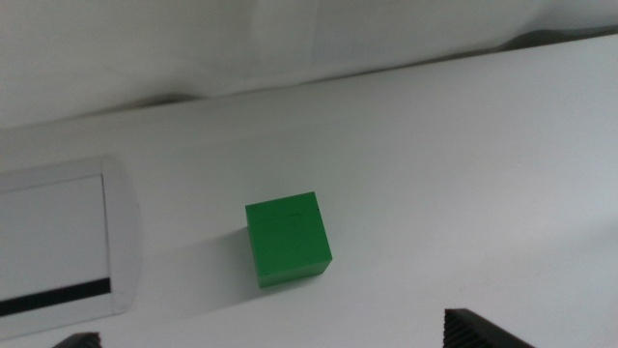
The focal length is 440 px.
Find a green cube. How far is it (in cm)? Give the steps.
Position in the image: (293, 256)
Edges: (252, 247), (325, 231)
Span in the image = √((325 - 252)² + (247 - 231)²) = 75 px
Real span ≈ 5.0 cm
Depth = focal length · real span / span in the image = 440 · 5.0 / 75 = 29.3 cm
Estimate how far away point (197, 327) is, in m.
0.33
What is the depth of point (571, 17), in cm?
40.9
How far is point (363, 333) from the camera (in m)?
0.33
